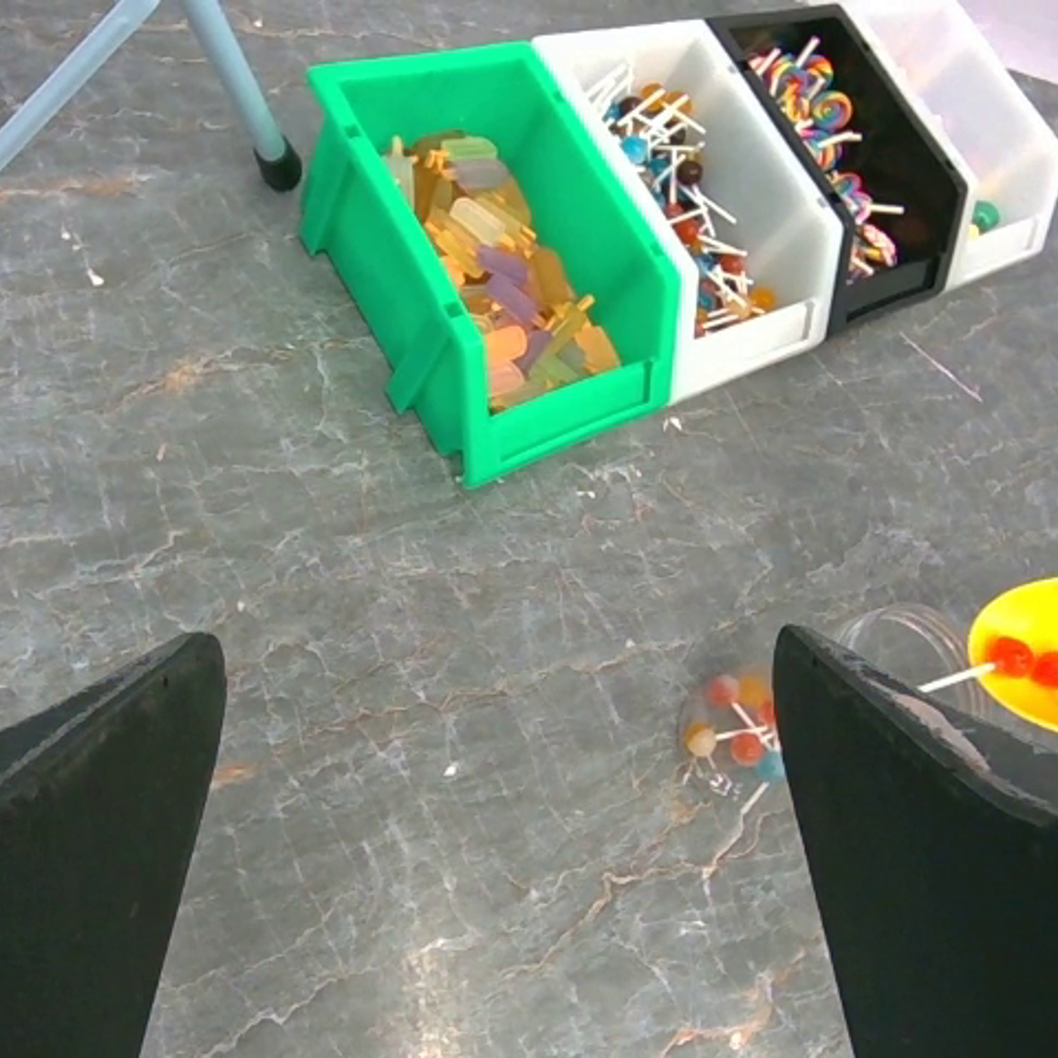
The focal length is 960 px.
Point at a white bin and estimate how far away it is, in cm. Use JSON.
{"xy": [785, 232], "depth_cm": 50.8}
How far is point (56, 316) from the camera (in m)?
0.394
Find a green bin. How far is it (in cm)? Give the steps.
Pixel: (481, 89)
Edges: (384, 60), (587, 436)
Apparent span = sqrt((587 - 384)**2 + (436 - 60)**2) = 427 px
Real span ~ 18.5 cm
Depth = focal length * real span / apparent span = 960 * 18.5 / 427 = 41.6 cm
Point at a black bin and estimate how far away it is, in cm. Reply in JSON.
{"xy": [898, 159], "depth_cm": 57.1}
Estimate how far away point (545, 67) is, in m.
0.448
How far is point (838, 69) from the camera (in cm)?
57.7
